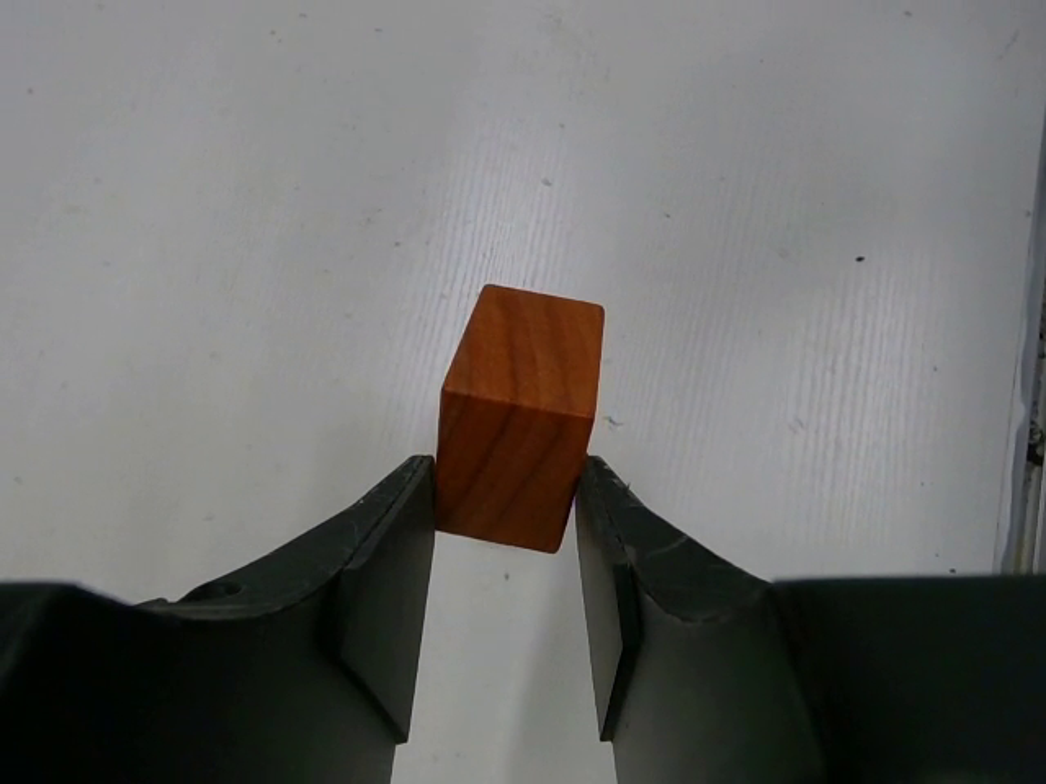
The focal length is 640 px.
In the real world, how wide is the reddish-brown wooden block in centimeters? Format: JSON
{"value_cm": 2.9}

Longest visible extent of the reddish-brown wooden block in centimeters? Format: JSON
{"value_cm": 5.7}

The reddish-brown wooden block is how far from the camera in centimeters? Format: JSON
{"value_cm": 12.5}

